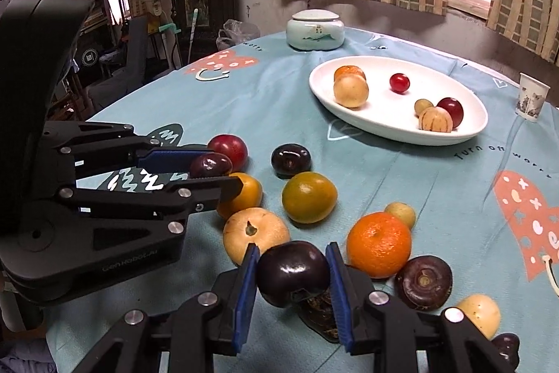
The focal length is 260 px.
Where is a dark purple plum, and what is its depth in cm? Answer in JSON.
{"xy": [293, 272], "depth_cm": 10.1}
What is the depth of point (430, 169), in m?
0.231
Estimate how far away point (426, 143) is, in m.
0.238
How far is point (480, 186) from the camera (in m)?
0.213
